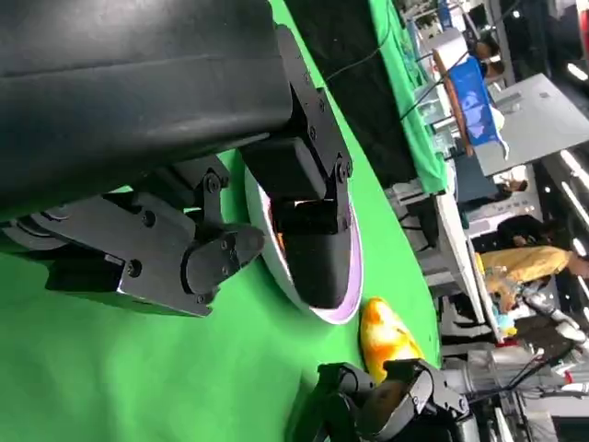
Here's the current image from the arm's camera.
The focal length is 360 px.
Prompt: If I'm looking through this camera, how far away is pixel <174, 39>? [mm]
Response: About 69 mm.

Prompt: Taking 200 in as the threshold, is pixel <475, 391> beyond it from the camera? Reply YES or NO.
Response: NO.

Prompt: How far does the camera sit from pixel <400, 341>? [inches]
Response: About 15.1 in.

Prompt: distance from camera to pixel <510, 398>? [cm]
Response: About 251.9 cm.

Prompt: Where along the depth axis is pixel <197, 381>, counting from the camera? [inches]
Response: About 7.4 in.

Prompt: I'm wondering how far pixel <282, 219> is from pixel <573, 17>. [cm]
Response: About 675.9 cm.

